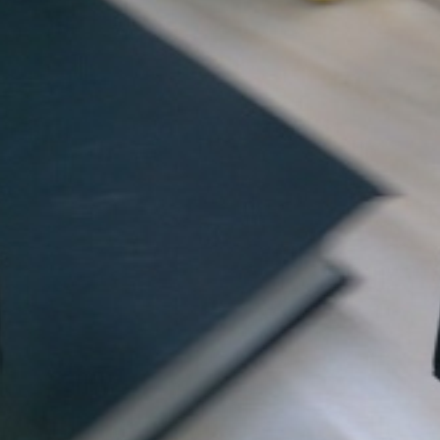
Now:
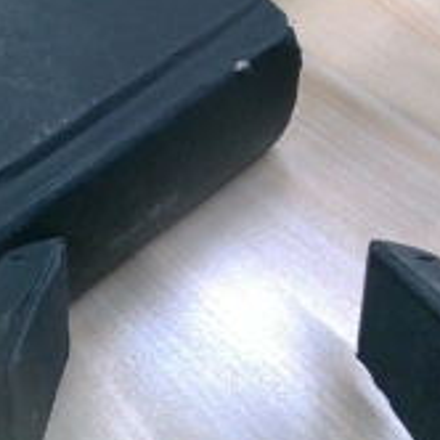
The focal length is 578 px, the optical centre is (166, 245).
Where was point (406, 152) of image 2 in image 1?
[392, 119]
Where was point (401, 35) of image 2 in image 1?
[392, 41]
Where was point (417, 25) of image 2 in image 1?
[404, 33]
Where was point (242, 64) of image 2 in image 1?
moved
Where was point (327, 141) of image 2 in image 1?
[332, 111]
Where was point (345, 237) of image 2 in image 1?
hidden
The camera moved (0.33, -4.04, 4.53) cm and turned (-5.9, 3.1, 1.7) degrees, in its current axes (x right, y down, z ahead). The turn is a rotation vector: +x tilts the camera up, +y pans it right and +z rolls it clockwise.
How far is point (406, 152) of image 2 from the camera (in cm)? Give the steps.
Same point in image 1: (392, 119)
Lens distortion: small
Without the rotation = (392, 119) rotated by (5.9, -3.1, -1.7) degrees = (358, 52)
Shift in y = 52 - 152 = -100 px
Pixels from centre = 52 - 245 = -193 px
Depth = (focal length * move down - pixels from centre * move ahead) / shift = (578 * (-4.04) - (-193) * 4.53) / (-100) = (-2335.12 - (-874.29)) / (-100) = -1460.83 / (-100) = 14.6 cm
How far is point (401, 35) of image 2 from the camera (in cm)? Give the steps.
Same point in image 1: (392, 41)
Lens distortion: small
Without the rotation = (392, 41) rotated by (5.9, -3.1, -1.7) degrees = (358, -30)
Shift in y = -30 - 35 = -65 px
Pixels from centre = -30 - 245 = -275 px
Depth = (focal length * move down - pixels from centre * move ahead) / shift = (578 * (-4.04) - (-275) * 4.53) / (-65) = (-2335.12 - (-1245.75)) / (-65) = -1089.37 / (-65) = 16.8 cm
